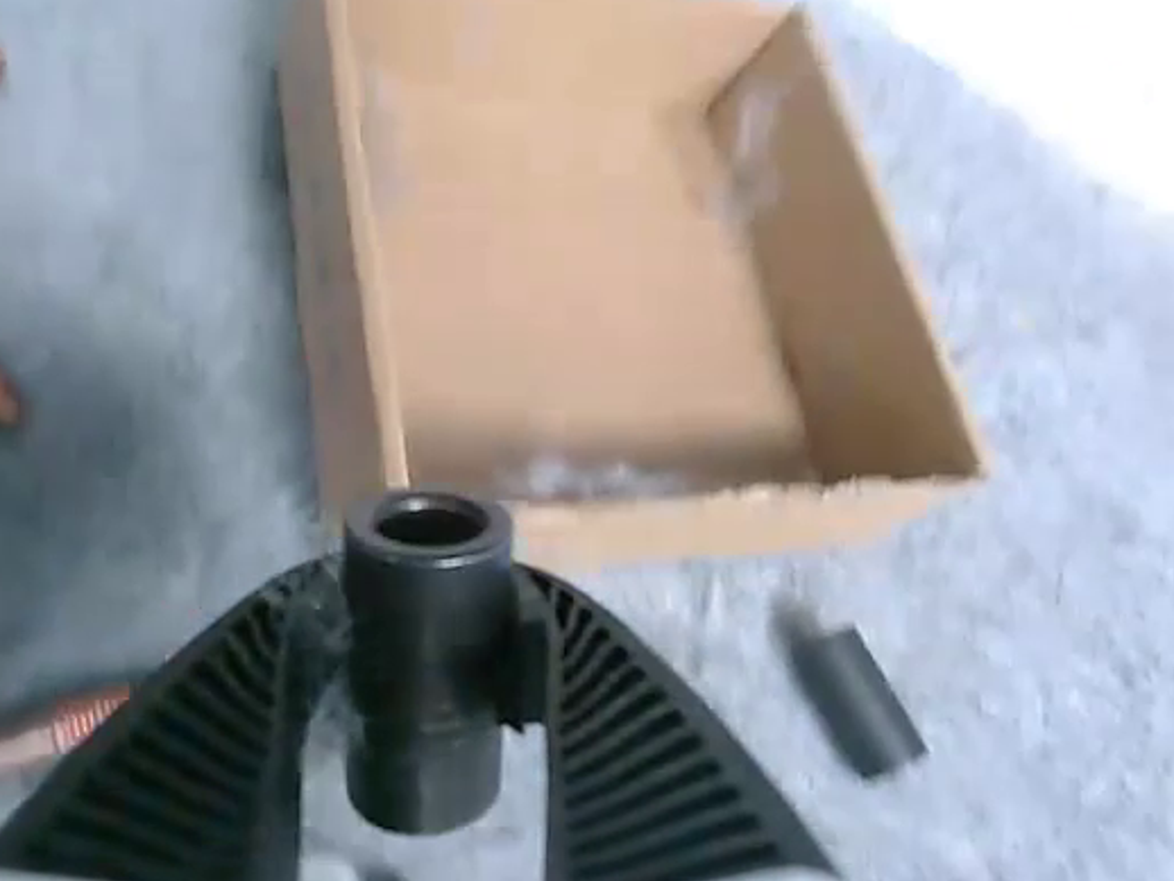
(1) Okay, and how long is the black sleeve? In millimetres, please. Answer in a sentence.
Solution: In the real world, the longest dimension of the black sleeve is about 39mm.
(2) Between the black sleeve and the cardboard box, which is further from where the shot was taken? Answer in a sentence.
Solution: Of the pair the cardboard box and the black sleeve, the one farther out is the cardboard box.
(3) Any idea how wide the black sleeve is? In millimetres, please. Tell me briefly.
Solution: The width across the black sleeve works out to 22mm.
(4) The black sleeve at (427, 719) and the cardboard box at (590, 281): distance? In millimetres, please. Answer in a sentence.
Solution: A straight line from the black sleeve to the cardboard box would be 197mm long.
